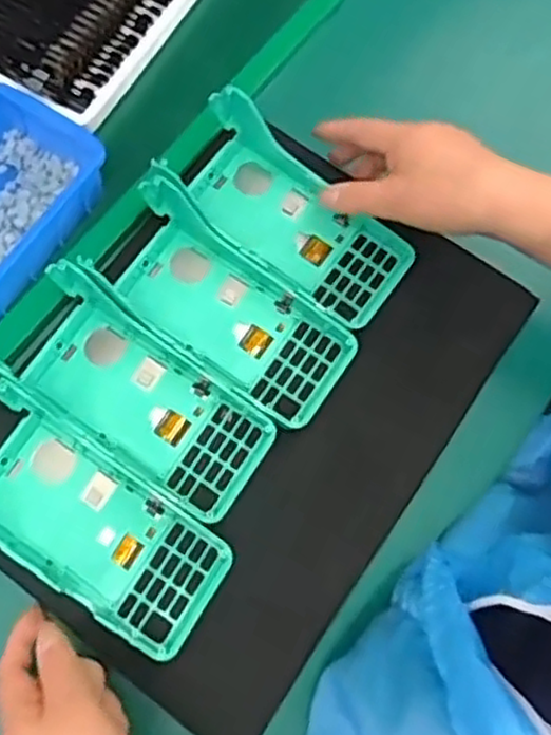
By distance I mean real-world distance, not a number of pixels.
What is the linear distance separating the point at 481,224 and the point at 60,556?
1.033ft

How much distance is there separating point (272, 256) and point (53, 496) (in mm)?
210

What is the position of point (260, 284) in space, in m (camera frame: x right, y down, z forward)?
(-0.011, -0.056, 0.496)

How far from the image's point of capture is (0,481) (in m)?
0.452

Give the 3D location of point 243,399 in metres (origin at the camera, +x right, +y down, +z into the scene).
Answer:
(-0.021, 0.019, 0.469)

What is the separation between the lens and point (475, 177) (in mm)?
428

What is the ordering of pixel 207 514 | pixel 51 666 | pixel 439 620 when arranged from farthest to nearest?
pixel 207 514
pixel 51 666
pixel 439 620

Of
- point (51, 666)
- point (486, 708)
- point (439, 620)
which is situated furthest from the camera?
point (51, 666)

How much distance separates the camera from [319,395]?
472 mm

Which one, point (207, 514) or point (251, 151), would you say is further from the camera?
point (251, 151)

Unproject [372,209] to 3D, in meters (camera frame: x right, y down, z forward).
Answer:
(0.059, -0.098, 0.462)

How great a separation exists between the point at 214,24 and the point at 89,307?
0.849ft

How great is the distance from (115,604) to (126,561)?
24mm

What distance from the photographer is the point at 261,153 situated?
0.518 m

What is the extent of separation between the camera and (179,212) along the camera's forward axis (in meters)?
0.482

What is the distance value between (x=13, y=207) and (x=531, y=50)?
0.649 meters

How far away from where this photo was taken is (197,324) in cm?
48.3

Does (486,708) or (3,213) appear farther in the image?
(3,213)

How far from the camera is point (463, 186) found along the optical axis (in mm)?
430

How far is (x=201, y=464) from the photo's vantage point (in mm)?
468

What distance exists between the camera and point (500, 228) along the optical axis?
1.440 ft

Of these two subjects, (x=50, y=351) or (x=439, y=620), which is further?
(x=50, y=351)

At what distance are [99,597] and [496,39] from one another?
753mm
